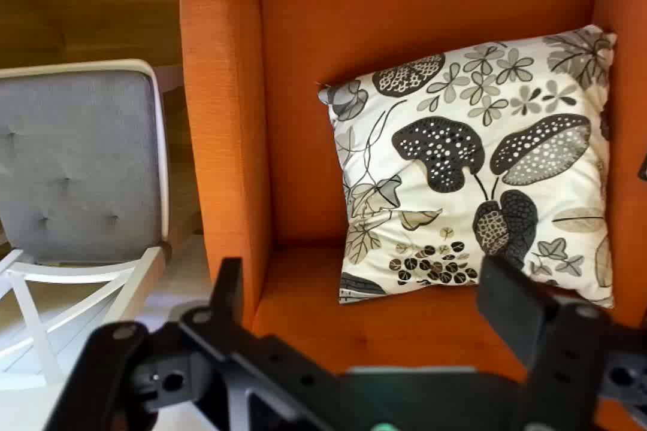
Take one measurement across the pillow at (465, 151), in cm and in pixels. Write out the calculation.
True span ≈ 38.1 cm
Edge pixels: (464, 286), (467, 47)
Apparent span = sqrt((467 - 464)^2 + (286 - 47)^2) = 239 px
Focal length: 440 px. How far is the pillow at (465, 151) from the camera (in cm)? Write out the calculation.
Distance from the camera = focal length * true span / apparent span = 440 * 38.1 / 239 = 70.1 cm
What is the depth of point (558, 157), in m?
0.659
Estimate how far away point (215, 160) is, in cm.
67.5
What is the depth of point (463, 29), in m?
0.734
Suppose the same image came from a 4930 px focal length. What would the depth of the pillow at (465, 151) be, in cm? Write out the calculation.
Distance from the camera = focal length * true span / apparent span = 4930 * 38.1 / 239 = 785.9 cm
